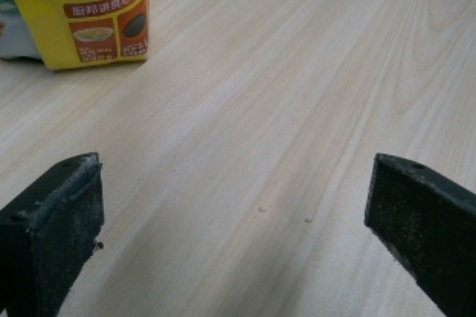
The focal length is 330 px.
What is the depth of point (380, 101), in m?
0.169
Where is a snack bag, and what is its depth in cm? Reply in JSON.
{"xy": [81, 2], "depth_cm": 11.7}
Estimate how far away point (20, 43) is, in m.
0.138
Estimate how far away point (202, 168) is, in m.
0.139
